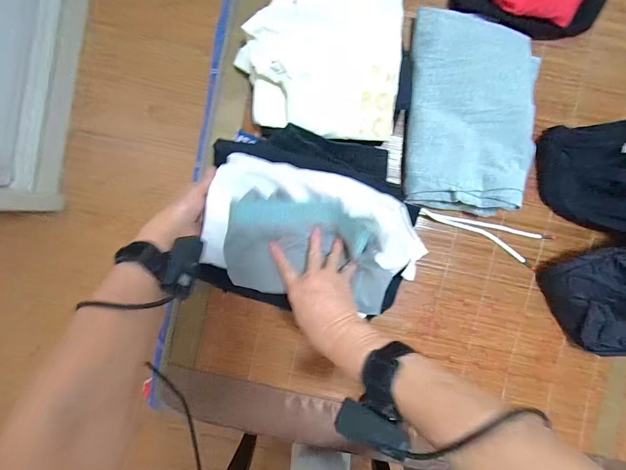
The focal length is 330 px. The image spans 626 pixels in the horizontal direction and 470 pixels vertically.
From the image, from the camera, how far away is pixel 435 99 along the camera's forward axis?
495 millimetres

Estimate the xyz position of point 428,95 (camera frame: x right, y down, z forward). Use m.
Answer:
(0.173, -0.208, 0.495)

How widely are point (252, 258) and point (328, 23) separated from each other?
36.3 centimetres

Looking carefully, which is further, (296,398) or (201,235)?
(296,398)

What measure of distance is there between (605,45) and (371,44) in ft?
1.249

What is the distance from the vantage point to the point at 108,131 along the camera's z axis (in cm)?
107.3

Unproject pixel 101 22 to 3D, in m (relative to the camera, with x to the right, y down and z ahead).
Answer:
(-0.601, -0.601, 0.938)

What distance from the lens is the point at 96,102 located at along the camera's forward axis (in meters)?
1.022

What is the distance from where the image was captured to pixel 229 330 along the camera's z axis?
56.2 centimetres

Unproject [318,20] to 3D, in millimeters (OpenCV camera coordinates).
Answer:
(8, -318, 491)

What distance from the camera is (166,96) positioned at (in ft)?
3.554

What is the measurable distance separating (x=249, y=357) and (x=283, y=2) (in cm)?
56.1

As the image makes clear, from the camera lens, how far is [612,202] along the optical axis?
0.498 m

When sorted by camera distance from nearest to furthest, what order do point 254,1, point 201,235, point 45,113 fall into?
point 201,235 < point 254,1 < point 45,113

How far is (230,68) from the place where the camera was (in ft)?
1.767

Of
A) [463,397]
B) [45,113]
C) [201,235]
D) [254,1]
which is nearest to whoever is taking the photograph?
[463,397]

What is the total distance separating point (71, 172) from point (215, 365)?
94.1cm

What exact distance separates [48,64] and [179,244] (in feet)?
3.319

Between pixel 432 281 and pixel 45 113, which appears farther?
pixel 45 113

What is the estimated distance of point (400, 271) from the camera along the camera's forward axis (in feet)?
1.580

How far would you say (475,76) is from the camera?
488 millimetres

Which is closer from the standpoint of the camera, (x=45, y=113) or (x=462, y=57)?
(x=462, y=57)

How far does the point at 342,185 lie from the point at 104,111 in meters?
0.972
